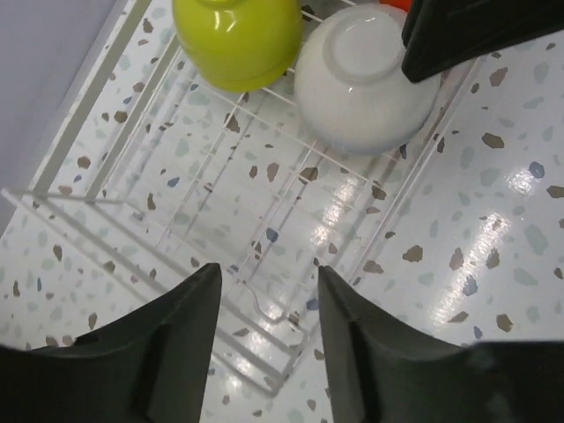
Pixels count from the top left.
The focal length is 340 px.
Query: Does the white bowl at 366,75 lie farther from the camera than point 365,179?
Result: Nope.
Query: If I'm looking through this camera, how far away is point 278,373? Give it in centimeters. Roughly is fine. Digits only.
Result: 34
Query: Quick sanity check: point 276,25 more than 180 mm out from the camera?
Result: Yep.
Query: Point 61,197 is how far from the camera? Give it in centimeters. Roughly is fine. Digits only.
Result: 31
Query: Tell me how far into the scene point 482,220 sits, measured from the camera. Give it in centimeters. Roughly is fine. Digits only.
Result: 31
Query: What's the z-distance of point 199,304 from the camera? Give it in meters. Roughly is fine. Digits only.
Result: 0.11
